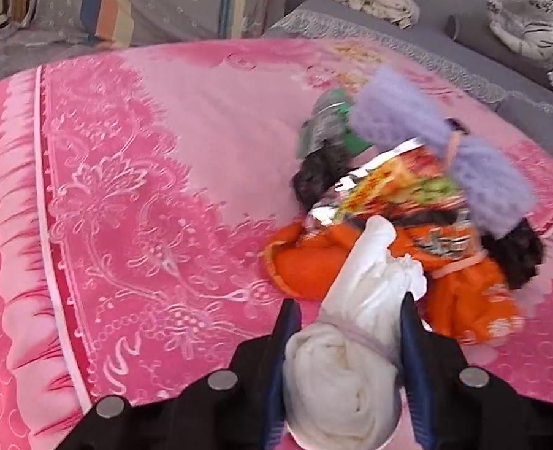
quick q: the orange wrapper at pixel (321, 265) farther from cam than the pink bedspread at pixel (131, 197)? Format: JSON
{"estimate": false}

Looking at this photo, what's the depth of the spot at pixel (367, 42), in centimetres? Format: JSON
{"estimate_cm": 69.6}

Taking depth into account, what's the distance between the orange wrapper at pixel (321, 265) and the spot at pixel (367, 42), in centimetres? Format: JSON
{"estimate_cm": 64.4}

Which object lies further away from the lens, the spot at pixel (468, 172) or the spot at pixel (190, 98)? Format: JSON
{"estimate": "spot at pixel (190, 98)"}

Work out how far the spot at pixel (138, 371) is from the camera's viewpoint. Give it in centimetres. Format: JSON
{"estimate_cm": 17.5}

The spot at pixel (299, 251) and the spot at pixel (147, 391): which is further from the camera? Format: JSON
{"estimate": "spot at pixel (299, 251)"}

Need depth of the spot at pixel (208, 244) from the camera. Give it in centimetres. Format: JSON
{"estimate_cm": 24.7}

